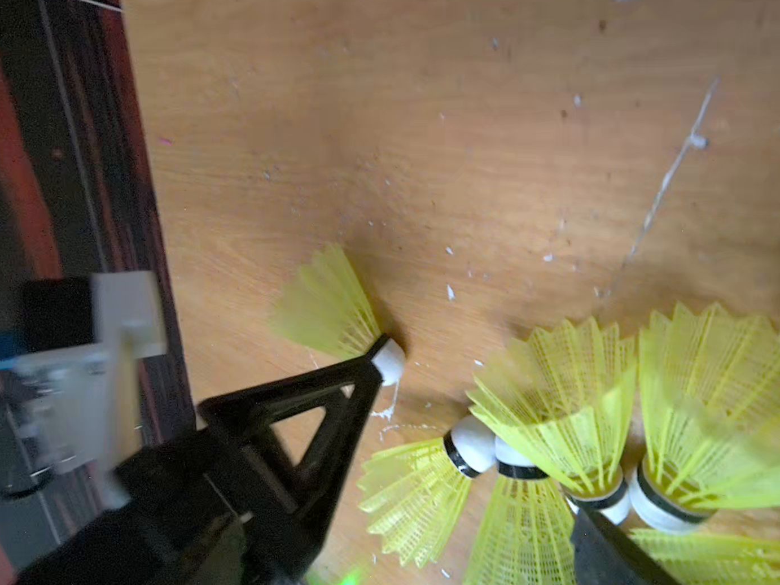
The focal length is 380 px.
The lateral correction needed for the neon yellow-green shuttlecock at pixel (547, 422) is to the right.
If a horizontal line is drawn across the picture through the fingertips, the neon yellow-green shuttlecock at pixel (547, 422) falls above it.
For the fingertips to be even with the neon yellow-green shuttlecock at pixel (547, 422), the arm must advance 5.0 centimetres.
